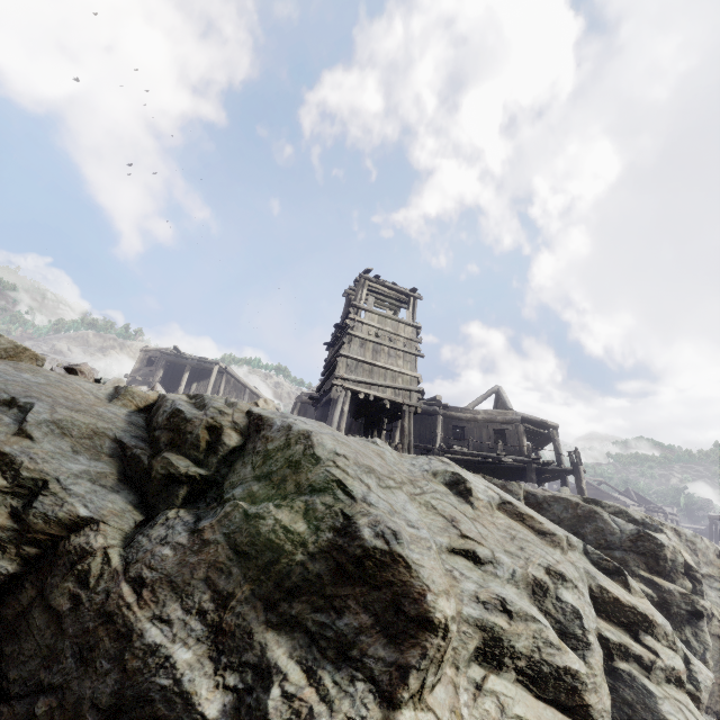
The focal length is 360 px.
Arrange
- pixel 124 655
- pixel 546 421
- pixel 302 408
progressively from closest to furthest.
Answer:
1. pixel 124 655
2. pixel 546 421
3. pixel 302 408

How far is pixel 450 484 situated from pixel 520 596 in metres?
1.88

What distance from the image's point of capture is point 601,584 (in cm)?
582

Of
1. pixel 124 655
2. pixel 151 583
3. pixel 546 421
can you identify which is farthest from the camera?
pixel 546 421

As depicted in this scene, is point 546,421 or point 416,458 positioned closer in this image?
point 416,458

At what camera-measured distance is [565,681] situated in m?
4.22

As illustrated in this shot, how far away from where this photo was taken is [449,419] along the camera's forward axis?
22.7 m

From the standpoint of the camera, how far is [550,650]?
4266mm

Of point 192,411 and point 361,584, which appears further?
point 192,411

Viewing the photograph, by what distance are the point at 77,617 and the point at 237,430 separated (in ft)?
8.21

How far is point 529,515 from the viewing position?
6367mm

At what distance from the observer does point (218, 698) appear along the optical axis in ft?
9.95

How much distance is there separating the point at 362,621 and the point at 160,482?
322cm

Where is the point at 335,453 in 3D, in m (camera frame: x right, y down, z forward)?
(-0.30, 1.16, 4.43)

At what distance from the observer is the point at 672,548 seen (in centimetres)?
830

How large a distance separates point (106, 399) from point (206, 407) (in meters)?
2.34

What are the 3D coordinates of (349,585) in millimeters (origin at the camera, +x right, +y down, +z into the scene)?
(-100, 2121, 3385)

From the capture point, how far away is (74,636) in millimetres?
3518

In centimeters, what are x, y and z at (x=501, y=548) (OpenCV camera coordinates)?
(207, 276, 528)

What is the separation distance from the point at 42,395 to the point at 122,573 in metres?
3.38

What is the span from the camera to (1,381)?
5438 mm

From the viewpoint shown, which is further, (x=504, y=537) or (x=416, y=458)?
(x=416, y=458)

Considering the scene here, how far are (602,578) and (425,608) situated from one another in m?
4.70
